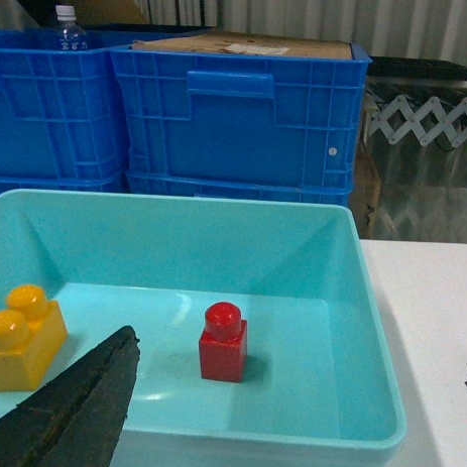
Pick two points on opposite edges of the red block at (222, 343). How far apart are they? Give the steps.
True size: about 6.0 cm
Endpoints: (222, 302), (222, 380)
Size in pixels = 380 - 302 = 78 px
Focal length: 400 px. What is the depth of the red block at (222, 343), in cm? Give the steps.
Depth = focal length * true size / size in pixels = 400 * 6.0 / 78 = 30.8 cm
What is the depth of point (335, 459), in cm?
16.0
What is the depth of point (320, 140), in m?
0.51
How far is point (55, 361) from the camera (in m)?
0.32
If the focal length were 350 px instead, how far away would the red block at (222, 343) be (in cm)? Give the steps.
Depth = focal length * true size / size in pixels = 350 * 6.0 / 78 = 26.9 cm
